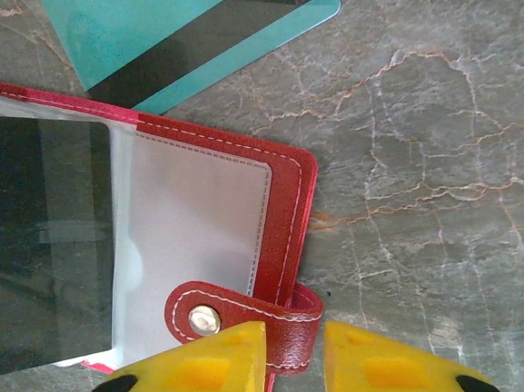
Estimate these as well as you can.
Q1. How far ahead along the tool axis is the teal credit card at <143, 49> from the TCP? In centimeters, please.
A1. 5.0

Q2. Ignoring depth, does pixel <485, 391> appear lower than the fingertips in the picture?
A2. yes

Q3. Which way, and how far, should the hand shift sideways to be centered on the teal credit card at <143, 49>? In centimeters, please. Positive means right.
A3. -4.7

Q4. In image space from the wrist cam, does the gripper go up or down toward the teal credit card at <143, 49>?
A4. up

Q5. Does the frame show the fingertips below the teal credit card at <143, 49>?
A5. yes

